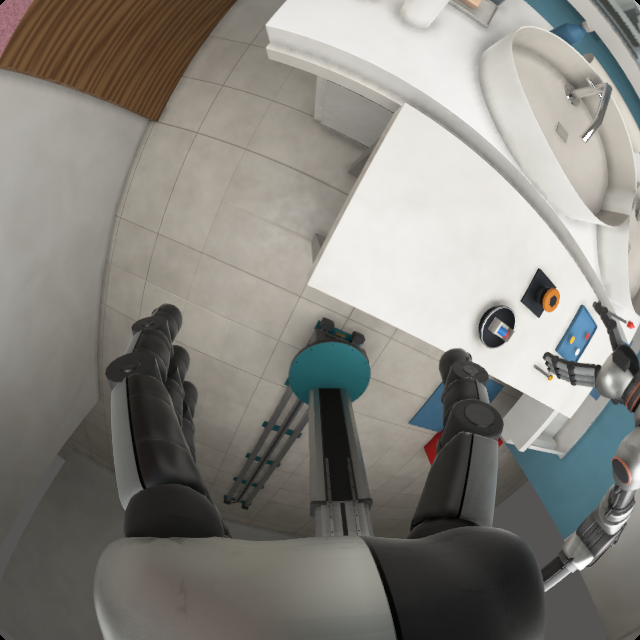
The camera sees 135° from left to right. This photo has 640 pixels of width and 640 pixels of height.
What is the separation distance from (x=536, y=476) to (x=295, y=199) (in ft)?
9.79

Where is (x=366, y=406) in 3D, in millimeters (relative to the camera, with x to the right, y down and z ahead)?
(325, 605, 1808)

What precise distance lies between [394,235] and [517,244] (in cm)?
34.1

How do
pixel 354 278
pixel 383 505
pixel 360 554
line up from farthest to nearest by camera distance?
pixel 383 505 > pixel 354 278 > pixel 360 554

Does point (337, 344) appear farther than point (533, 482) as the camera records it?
No

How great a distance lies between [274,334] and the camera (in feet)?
5.11

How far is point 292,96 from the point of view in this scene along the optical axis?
1036 mm

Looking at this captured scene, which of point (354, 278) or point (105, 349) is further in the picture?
point (105, 349)

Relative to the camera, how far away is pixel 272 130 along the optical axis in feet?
3.64

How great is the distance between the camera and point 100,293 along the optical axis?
1.38 m

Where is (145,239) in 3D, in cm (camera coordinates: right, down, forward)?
(-100.4, -46.3, 128.6)

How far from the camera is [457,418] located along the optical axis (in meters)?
0.08

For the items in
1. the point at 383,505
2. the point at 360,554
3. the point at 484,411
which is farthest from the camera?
the point at 383,505

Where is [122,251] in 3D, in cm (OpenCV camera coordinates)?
(-119.5, -41.5, 129.8)

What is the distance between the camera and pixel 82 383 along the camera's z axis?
1.42 m

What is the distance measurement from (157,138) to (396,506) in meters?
3.86

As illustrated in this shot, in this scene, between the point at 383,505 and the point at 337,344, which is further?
the point at 383,505

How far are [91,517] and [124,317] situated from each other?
2409 mm

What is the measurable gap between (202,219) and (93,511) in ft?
10.48

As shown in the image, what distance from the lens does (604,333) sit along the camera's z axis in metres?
0.67

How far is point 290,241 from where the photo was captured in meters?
1.35

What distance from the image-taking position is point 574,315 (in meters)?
0.62

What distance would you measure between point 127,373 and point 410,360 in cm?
174.8
